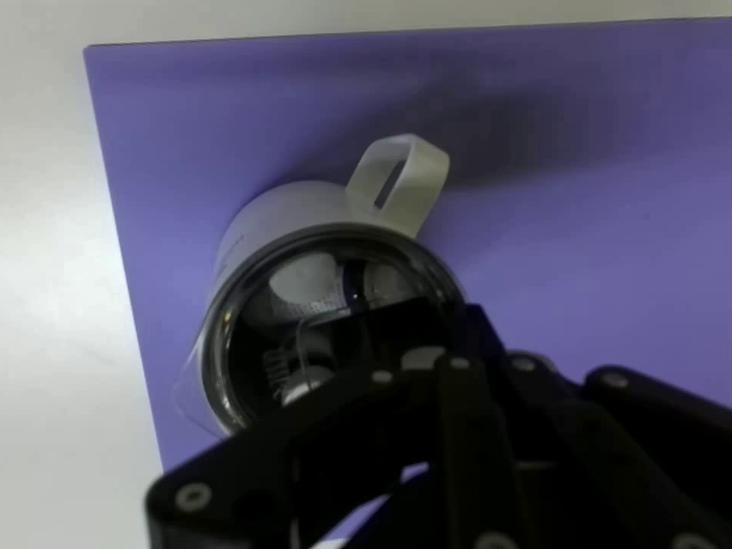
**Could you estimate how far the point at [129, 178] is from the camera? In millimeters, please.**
239

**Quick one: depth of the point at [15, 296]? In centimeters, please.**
25

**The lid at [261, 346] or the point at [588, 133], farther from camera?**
point at [588, 133]

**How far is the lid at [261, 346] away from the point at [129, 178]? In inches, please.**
4

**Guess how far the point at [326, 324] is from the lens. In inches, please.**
7

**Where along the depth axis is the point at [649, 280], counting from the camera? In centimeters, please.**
30

